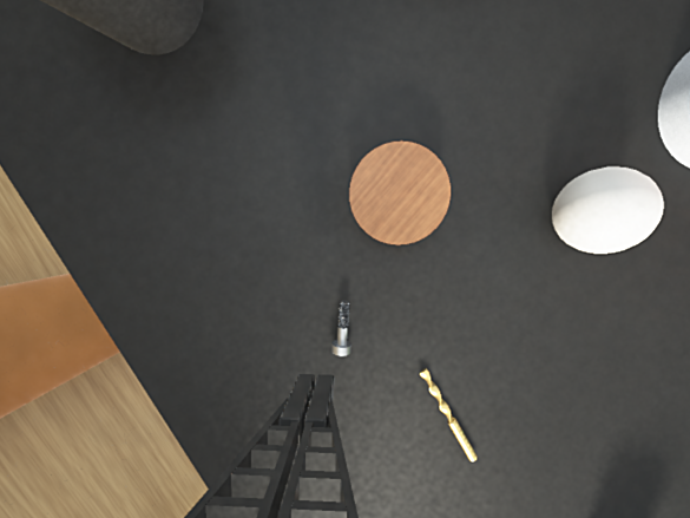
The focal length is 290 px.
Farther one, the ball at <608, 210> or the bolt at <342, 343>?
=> the bolt
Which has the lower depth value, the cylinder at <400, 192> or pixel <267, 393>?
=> the cylinder at <400, 192>
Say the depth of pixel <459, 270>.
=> approximately 16.4 cm
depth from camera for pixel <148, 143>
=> approximately 16.5 cm
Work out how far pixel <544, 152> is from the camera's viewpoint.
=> approximately 15.3 cm
